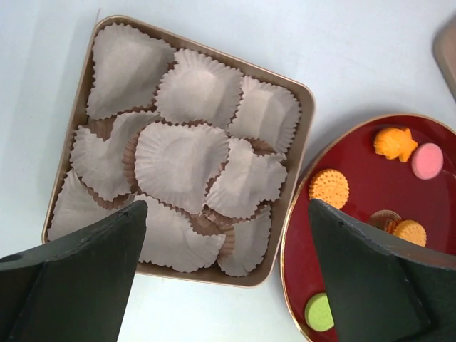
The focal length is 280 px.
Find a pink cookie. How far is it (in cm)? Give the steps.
Pixel: (428, 156)
Opposite edges: (427, 143), (427, 179)
Apparent span = 179 − 143 = 36 px
True span ≈ 4.5 cm
Distance = focal length × true span ÷ apparent span = 280 × 4.5 ÷ 36 = 35.0 cm
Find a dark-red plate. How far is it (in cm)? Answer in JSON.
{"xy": [382, 183], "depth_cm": 33.3}
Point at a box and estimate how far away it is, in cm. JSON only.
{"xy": [212, 274], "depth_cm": 25.0}
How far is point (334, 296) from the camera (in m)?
0.114
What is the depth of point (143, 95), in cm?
24.9
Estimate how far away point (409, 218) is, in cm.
35.0
